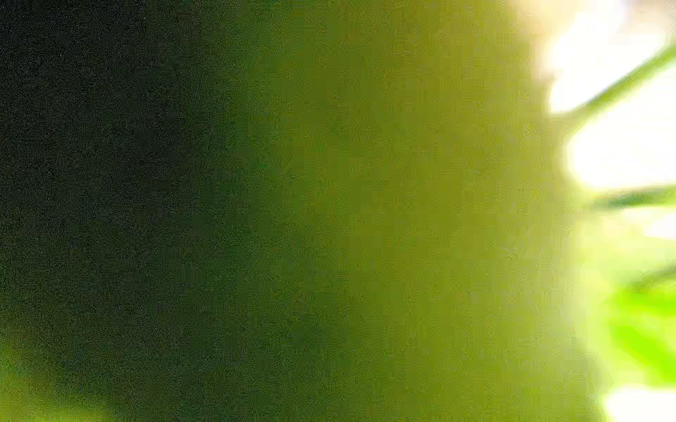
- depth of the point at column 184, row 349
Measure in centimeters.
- roughly 2.2 centimetres
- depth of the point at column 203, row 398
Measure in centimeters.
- roughly 2.3 centimetres
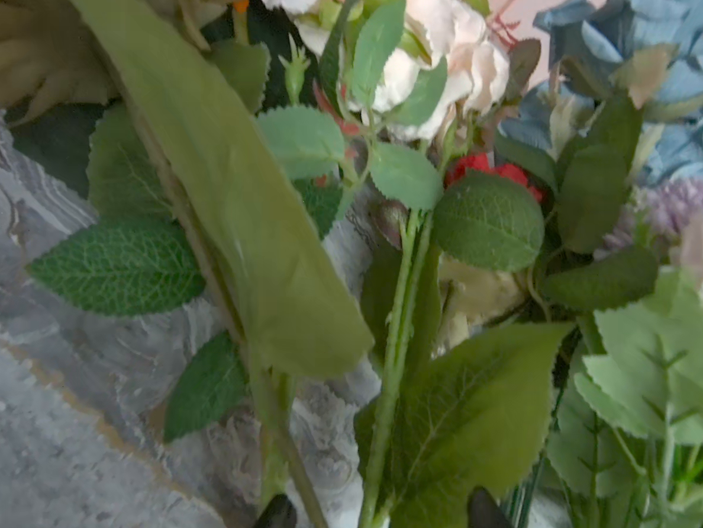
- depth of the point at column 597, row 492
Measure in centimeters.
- roughly 15.7 centimetres
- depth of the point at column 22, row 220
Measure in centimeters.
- roughly 13.8 centimetres
